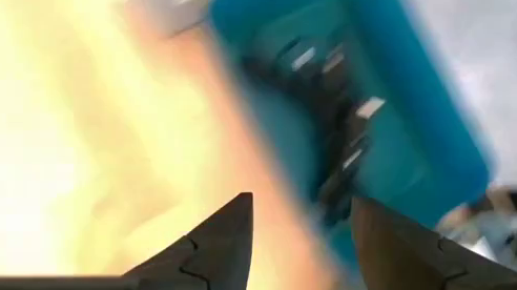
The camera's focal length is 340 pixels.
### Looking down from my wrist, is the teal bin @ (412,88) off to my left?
No.

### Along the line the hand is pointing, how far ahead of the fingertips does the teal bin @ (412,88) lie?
About 151 millimeters.

